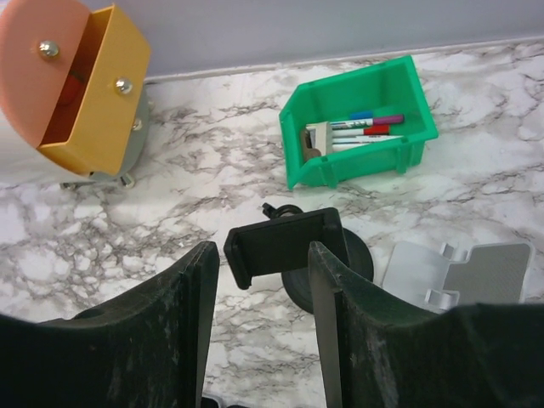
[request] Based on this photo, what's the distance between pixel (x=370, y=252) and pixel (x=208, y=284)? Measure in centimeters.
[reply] 31.6 cm
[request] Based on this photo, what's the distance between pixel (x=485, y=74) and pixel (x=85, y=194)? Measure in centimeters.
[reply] 64.9 cm
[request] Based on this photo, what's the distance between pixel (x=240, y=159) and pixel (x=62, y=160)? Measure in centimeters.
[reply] 23.4 cm
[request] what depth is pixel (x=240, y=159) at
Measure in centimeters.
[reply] 50.9 cm
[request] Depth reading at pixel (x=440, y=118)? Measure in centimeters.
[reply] 44.5 cm
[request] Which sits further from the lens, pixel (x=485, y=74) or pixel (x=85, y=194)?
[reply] pixel (x=85, y=194)
